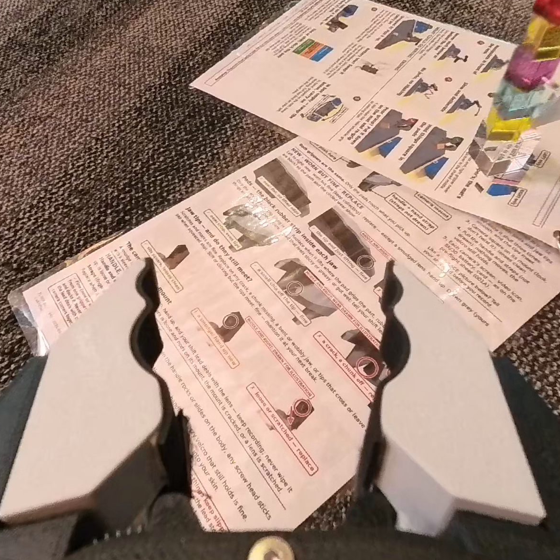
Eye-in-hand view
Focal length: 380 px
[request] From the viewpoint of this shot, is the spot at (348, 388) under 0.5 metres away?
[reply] yes
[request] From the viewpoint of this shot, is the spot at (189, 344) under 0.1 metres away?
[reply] no
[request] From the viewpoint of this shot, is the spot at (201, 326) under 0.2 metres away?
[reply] no
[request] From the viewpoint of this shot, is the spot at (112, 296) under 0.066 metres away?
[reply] no
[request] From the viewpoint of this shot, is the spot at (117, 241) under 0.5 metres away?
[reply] yes
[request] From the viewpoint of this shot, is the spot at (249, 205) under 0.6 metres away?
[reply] yes
